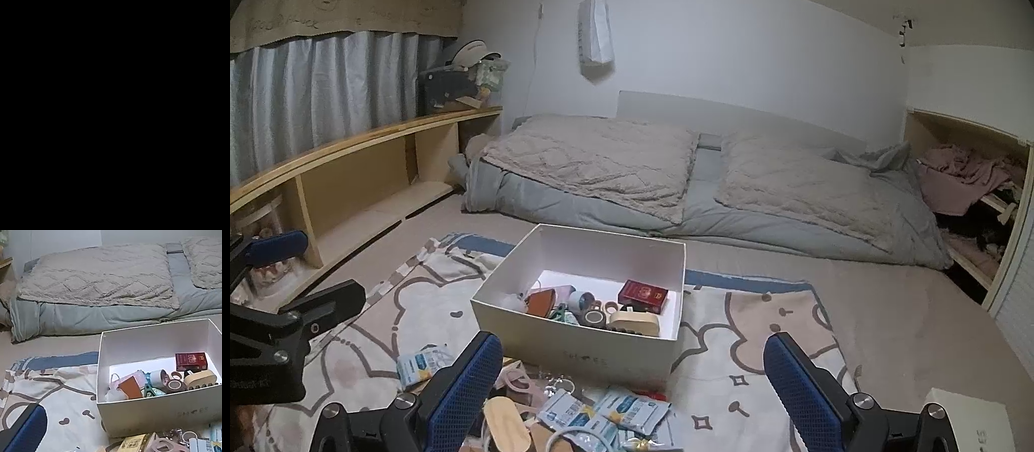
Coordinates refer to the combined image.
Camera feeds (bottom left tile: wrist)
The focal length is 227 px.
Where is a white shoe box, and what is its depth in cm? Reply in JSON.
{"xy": [174, 414], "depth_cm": 42.5}
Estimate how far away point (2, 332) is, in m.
0.950
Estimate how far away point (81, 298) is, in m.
0.899
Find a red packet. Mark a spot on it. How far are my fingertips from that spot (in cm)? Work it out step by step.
Where the fingertips would meet: at (138, 400), depth ≈ 13.1 cm
Red packet: at (190, 361), depth ≈ 61.1 cm
Ahead = object depth - fingertip depth = 61.1 - 13.1 = 48.0 cm
Right of the fingertips ≈ 14.4 cm
Down from the fingertips ≈ 2.1 cm
Straight-line distance = √(ahead² + right² + down²) = √(48.0² + 14.4² + 2.1²) = 50.2 cm
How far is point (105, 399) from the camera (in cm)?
48.6
